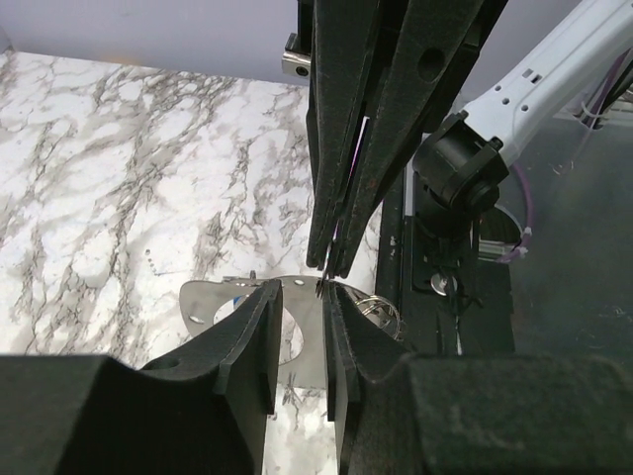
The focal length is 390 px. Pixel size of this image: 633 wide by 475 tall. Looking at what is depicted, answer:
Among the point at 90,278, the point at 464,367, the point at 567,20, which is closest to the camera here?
the point at 464,367

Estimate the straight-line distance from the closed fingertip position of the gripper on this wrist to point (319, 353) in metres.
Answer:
0.27

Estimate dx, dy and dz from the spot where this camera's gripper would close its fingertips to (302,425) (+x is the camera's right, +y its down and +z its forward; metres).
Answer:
(-0.010, 0.152, 0.212)

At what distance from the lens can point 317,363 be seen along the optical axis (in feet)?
1.29

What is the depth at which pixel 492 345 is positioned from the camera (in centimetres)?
41.0

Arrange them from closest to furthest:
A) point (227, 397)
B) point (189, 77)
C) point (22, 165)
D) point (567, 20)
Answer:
point (227, 397) < point (567, 20) < point (22, 165) < point (189, 77)

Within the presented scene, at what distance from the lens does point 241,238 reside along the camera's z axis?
47.9cm

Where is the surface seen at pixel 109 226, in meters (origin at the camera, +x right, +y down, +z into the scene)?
(-0.265, -0.020, 0.484)

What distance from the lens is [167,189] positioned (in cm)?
52.1

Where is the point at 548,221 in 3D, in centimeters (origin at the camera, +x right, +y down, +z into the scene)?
(30.4, -2.8, 51.1)

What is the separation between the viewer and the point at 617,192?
54.5 centimetres

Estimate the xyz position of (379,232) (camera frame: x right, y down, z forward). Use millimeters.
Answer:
(76, -13, 494)

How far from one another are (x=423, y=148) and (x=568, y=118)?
40.2 cm

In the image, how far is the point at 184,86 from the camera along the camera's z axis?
656 mm

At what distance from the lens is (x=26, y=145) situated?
1.842ft

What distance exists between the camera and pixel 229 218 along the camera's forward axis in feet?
1.63

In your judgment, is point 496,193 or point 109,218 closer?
point 496,193

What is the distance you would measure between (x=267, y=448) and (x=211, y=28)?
0.64 meters

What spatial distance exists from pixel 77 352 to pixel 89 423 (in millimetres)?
433

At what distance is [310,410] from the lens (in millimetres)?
369

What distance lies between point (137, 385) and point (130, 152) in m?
0.59

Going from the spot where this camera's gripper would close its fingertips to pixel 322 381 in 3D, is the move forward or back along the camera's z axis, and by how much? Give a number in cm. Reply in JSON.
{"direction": "forward", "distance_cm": 23.5}

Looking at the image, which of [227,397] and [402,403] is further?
[227,397]

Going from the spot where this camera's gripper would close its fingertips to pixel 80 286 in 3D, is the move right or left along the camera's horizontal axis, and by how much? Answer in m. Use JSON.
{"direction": "left", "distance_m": 0.264}

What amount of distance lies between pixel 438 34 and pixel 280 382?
1.130 feet

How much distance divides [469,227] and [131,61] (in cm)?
67.0
